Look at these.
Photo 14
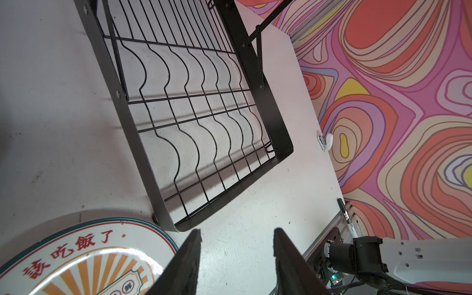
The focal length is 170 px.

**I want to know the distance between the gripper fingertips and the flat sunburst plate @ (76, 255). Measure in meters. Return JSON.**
{"answer_m": 0.177}

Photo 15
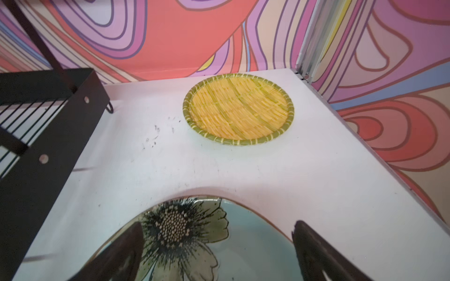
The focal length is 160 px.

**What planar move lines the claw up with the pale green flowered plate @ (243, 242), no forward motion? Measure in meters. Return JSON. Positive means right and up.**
{"right_m": 0.027, "up_m": -0.057}

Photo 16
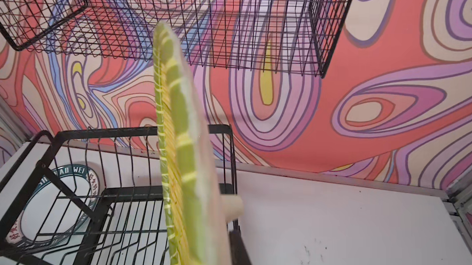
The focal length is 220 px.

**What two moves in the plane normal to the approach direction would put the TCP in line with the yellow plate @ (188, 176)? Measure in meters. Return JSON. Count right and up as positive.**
{"right_m": -0.008, "up_m": 0.041}

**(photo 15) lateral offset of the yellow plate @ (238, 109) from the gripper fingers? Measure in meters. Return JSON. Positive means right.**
{"right_m": 0.043}

